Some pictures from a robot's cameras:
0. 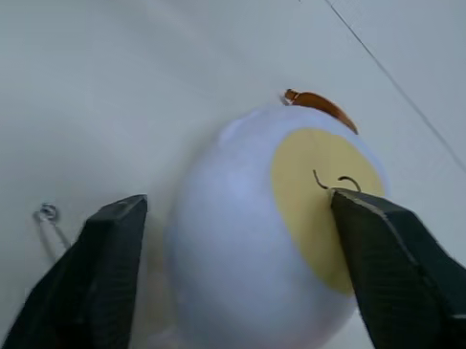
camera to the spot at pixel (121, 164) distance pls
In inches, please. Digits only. 4.7
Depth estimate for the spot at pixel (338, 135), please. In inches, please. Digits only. 4.9
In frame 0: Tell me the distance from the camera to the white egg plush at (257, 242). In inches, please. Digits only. 3.7
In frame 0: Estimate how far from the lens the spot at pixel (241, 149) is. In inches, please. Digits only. 4.1
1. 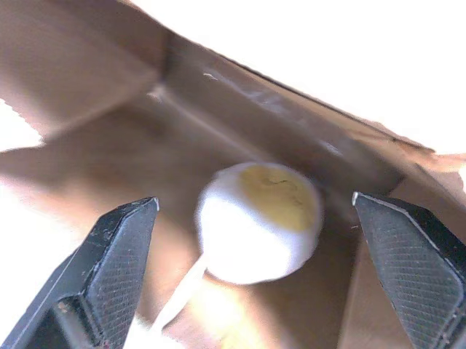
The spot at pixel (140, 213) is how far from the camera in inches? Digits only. 3.5
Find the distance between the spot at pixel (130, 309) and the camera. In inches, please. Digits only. 3.0
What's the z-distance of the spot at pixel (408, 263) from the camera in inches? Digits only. 2.9
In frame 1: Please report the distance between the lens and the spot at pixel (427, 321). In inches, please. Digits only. 2.6
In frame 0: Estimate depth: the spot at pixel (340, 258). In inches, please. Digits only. 3.9
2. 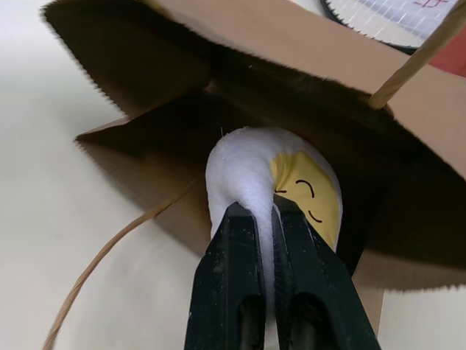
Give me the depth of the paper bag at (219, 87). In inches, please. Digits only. 9.0
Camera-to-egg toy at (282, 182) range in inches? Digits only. 4.3
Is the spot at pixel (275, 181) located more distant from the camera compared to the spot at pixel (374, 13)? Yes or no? no
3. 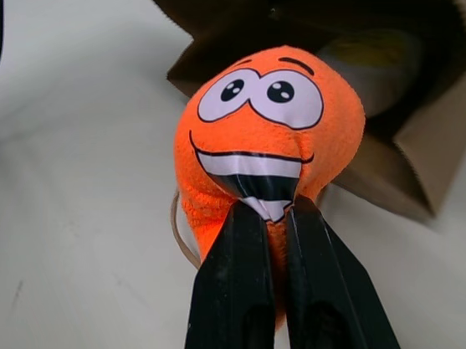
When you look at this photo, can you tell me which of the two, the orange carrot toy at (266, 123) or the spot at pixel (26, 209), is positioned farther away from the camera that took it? spot at pixel (26, 209)
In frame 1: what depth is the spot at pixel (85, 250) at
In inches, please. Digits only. 2.6
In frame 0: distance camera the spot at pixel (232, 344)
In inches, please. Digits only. 3.8
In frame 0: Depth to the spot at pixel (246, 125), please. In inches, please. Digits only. 4.5
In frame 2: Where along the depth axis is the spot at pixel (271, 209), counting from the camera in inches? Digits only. 3.2
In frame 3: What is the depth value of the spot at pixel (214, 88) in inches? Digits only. 3.8
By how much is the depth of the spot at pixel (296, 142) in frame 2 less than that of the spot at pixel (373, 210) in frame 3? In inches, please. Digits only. 2.5
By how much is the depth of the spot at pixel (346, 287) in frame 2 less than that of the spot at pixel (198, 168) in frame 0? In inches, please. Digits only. 1.9
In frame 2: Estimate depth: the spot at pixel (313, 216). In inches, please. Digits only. 4.3
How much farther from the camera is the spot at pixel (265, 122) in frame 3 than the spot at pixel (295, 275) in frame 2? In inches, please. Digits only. 0.9
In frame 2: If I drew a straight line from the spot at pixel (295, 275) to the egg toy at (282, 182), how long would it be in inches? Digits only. 2.1
